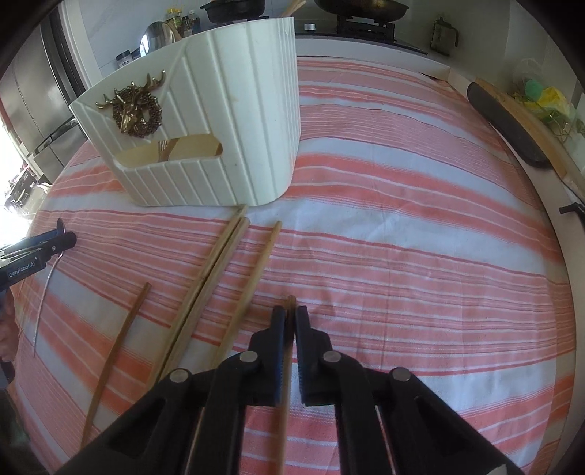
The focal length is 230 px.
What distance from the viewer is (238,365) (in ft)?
0.237

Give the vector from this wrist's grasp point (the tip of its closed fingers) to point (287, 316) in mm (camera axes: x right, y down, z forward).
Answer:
(-1, -1, -8)

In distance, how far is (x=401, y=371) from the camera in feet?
0.217

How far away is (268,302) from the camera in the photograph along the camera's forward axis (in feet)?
0.423

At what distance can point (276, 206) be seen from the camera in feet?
0.527

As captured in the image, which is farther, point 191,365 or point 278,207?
point 278,207

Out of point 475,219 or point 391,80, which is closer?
point 475,219

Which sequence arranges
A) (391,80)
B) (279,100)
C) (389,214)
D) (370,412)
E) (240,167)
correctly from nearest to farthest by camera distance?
1. (370,412)
2. (279,100)
3. (240,167)
4. (389,214)
5. (391,80)

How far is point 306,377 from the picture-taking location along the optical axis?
0.238 feet

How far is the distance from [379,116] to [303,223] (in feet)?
0.604

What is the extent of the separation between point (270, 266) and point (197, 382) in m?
0.085

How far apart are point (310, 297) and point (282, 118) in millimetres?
108

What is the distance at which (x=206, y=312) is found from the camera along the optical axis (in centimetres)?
12.8

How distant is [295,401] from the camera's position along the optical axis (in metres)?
0.102

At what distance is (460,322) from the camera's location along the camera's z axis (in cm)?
11.0

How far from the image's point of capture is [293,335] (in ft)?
0.381

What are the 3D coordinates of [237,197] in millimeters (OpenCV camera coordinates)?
(-36, -39, 153)

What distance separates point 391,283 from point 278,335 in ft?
0.256

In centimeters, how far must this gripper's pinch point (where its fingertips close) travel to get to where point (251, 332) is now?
2.5

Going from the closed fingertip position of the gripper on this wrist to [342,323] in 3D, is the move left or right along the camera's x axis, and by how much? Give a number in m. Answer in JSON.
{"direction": "right", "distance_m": 0.029}

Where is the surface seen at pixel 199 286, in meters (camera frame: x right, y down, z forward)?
(-0.057, 0.021, 0.135)

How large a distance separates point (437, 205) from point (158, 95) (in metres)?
0.208

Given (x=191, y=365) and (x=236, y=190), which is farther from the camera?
(x=236, y=190)

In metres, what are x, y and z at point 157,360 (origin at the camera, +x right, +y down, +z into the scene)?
(-0.083, 0.069, 0.114)

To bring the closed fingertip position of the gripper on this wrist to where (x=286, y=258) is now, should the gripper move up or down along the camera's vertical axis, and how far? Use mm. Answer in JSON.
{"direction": "up", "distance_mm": 33}

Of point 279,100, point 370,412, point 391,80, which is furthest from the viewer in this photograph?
point 391,80

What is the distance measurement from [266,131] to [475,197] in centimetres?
19.6
